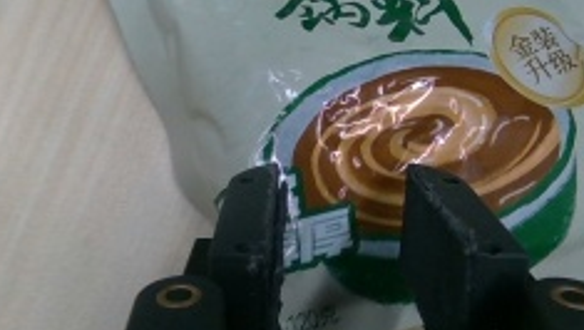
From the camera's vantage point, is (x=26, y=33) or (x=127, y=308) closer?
(x=127, y=308)

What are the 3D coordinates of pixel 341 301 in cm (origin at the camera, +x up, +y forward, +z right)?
(-2.5, 9.8, 0.9)

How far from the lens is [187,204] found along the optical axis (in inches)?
5.11

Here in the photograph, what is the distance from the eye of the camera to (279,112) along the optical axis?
4.46 inches

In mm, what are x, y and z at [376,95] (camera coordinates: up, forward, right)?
(15, 114, 18)

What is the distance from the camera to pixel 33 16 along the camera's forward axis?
0.148 m

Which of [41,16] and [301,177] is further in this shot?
[41,16]

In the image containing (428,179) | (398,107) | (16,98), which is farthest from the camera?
(16,98)

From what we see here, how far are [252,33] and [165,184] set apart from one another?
0.138 ft

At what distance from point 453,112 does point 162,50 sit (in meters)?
0.072

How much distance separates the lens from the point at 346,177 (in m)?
0.107

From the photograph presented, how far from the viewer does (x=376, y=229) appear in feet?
0.338

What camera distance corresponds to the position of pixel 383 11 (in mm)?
131

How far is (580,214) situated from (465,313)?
0.184 ft

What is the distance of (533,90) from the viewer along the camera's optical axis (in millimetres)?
118

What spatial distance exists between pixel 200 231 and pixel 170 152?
0.86 inches

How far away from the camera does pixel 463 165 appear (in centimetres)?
10.9

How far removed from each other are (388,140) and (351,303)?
0.034 metres

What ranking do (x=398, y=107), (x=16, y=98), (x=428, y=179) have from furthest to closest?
1. (x=16, y=98)
2. (x=398, y=107)
3. (x=428, y=179)

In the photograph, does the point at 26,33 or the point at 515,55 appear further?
the point at 26,33

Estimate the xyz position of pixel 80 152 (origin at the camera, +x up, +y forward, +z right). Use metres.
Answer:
(0.003, 0.134, -0.053)

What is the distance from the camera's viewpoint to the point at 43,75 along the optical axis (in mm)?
142
